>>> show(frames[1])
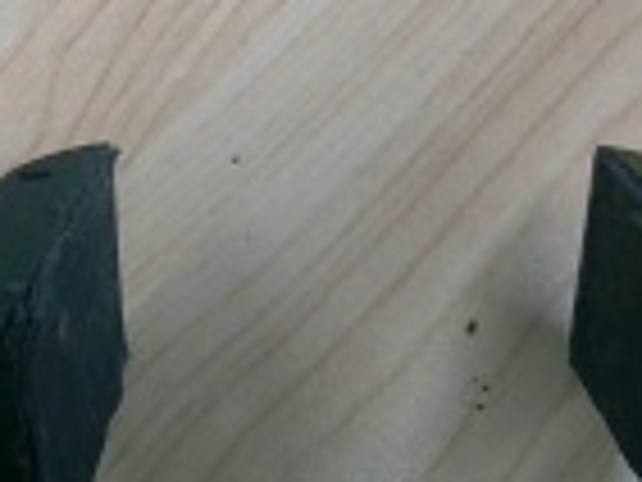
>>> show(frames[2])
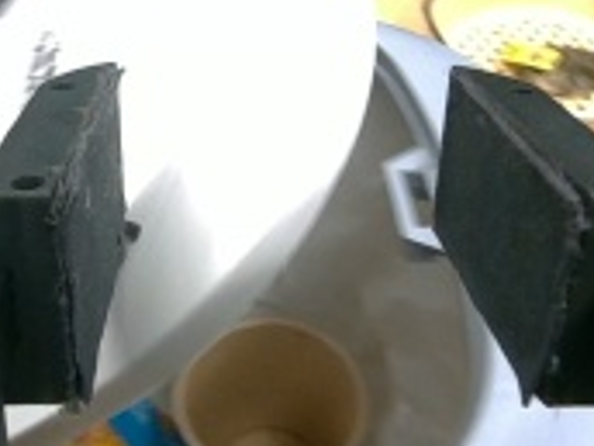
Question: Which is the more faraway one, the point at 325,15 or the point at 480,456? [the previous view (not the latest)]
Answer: The point at 325,15

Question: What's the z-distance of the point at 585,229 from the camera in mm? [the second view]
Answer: Approximately 80 millimetres

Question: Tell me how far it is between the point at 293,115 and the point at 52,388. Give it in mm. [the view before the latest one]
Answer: Approximately 57 millimetres

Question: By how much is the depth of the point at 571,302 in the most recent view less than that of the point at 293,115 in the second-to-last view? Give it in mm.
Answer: 38 millimetres

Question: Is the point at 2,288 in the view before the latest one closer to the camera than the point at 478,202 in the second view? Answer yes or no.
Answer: Yes

